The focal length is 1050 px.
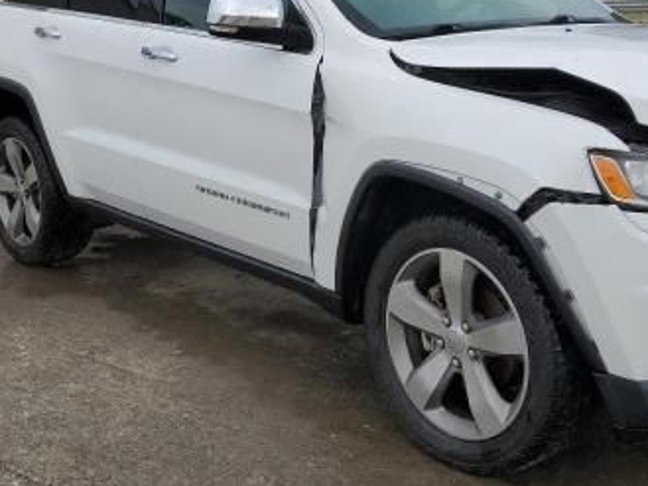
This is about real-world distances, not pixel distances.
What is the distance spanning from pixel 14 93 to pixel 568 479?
326cm

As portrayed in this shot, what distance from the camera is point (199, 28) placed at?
157 inches

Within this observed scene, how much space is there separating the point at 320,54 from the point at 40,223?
2286mm

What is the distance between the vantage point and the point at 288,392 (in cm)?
390

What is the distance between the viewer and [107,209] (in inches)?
184

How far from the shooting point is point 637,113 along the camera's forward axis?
8.70ft

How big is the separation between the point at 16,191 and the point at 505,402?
3190 mm

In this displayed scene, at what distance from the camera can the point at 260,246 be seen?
377cm

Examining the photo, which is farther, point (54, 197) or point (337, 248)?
point (54, 197)

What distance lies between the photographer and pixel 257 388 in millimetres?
3937

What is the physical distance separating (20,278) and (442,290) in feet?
9.41

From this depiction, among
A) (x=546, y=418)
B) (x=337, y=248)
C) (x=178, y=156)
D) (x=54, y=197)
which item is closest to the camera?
(x=546, y=418)

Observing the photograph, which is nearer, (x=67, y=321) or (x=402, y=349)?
(x=402, y=349)

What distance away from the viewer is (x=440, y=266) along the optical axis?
3.12 metres

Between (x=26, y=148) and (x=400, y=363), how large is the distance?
263cm

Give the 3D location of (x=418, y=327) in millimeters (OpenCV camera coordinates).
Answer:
(289, 256, 3225)

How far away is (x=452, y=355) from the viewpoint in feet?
10.4

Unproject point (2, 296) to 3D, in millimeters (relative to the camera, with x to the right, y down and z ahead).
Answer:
(-1516, 247, 5064)

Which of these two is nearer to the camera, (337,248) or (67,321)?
(337,248)

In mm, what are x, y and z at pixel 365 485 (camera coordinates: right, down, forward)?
(125, 718, 3194)

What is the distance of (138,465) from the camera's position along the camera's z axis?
10.9ft

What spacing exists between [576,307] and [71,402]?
1924 millimetres

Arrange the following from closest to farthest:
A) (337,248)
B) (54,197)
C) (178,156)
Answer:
(337,248), (178,156), (54,197)
